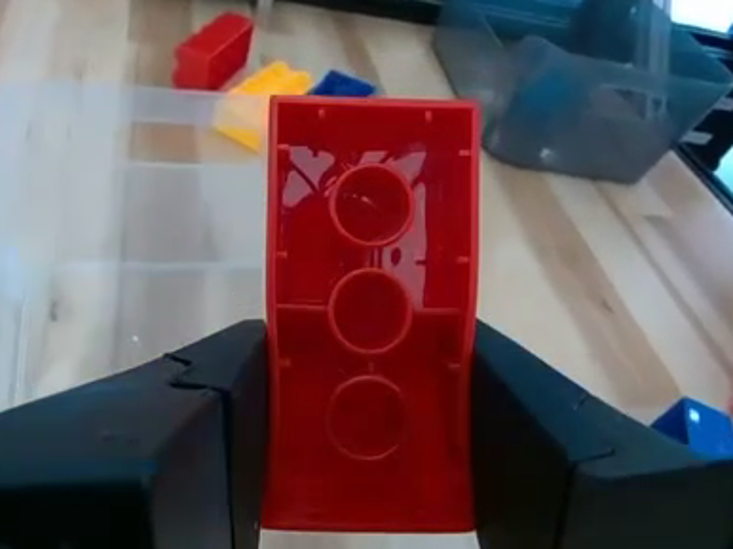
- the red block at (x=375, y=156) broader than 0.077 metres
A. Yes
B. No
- B
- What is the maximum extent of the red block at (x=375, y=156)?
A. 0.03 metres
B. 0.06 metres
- B
